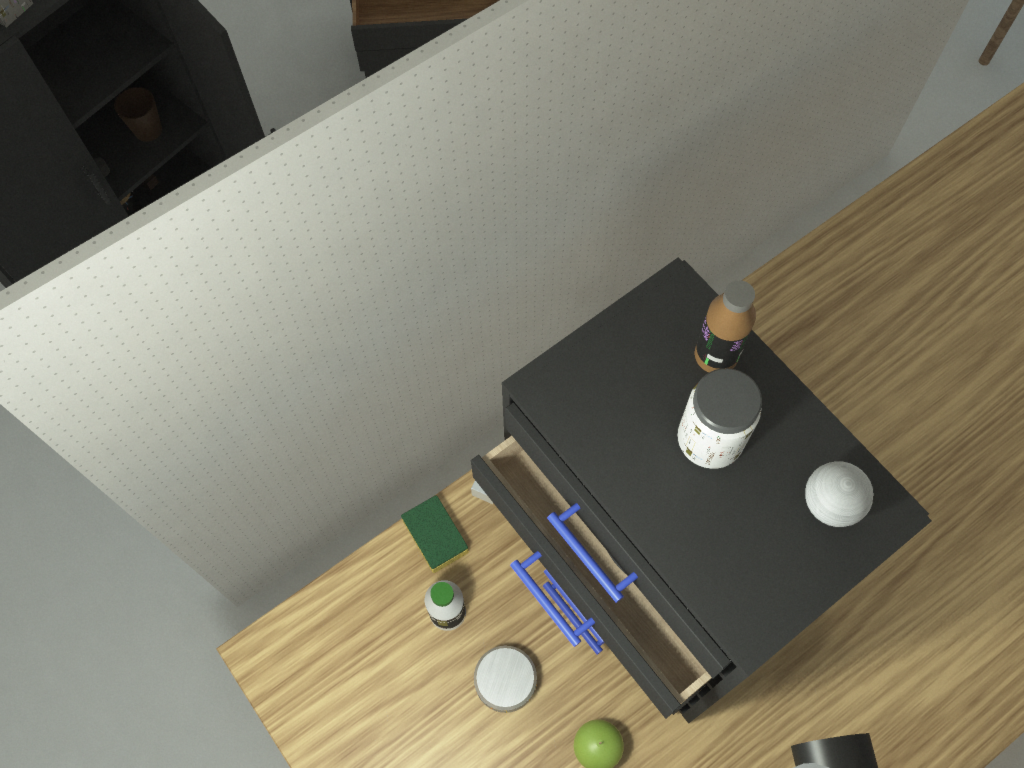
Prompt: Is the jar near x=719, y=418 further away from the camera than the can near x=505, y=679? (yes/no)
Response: no

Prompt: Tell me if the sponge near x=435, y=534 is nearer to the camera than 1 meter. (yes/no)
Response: no

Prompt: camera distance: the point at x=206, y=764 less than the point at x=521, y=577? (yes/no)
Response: no

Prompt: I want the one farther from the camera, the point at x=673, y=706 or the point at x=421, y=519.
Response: the point at x=421, y=519

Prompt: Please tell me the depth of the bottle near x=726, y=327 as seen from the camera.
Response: 1.10 meters

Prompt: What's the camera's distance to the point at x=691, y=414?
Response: 1.08 meters

